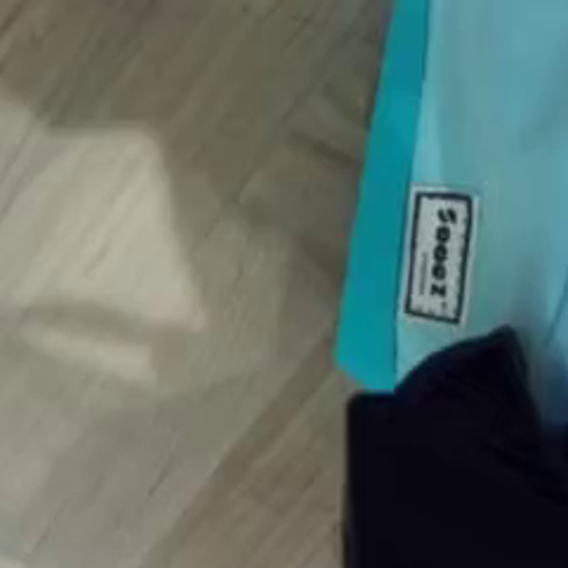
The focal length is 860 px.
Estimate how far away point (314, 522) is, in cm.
26.8
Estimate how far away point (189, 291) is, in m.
0.245
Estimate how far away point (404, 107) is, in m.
0.233
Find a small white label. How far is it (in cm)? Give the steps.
Position in the image: (444, 210)
Edges: (435, 318), (444, 191)
Apparent size = sqrt((444 - 435)**2 + (318 - 191)**2) = 127 px
Physical size ~ 3.0 cm
Depth = focal length * physical size / apparent size = 860 * 3.0 / 127 = 20.3 cm
